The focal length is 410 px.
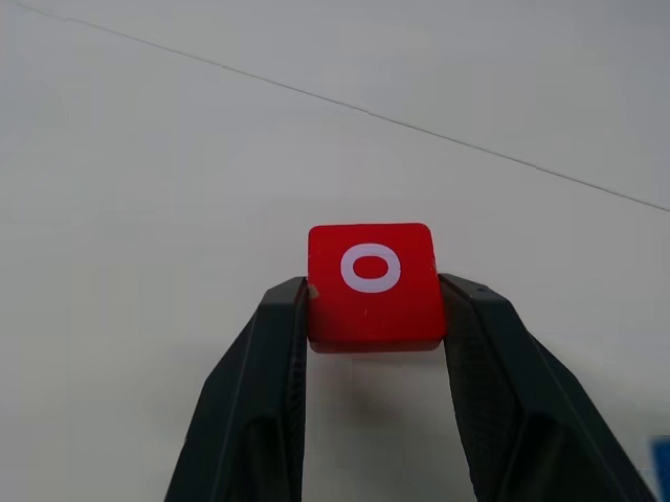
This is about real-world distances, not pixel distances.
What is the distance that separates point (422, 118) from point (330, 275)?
0.109 m

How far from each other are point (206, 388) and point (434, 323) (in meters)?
0.049

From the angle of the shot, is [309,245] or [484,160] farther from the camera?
[484,160]

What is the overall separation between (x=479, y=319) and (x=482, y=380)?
0.010 metres

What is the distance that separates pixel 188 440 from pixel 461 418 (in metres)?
0.051

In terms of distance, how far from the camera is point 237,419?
59mm

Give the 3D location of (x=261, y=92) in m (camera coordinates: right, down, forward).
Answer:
(-0.031, -0.071, 0.184)

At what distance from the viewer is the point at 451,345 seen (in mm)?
85

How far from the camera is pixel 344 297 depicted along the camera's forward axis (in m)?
0.092

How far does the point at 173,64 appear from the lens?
0.198 m

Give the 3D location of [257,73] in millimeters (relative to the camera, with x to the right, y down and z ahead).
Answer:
(-34, -83, 192)

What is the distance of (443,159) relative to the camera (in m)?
0.162

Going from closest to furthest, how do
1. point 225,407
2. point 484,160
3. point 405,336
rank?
point 225,407 < point 405,336 < point 484,160

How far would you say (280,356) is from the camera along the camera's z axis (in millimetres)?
66

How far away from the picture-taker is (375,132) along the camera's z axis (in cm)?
16.8

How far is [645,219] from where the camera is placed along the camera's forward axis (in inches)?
5.97

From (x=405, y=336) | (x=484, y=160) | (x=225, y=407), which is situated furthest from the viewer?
(x=484, y=160)

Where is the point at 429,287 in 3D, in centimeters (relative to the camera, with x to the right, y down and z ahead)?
(2.2, 0.8, 9.3)

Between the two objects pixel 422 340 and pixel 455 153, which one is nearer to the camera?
pixel 422 340

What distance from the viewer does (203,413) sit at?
0.061m

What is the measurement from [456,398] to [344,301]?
0.030 metres
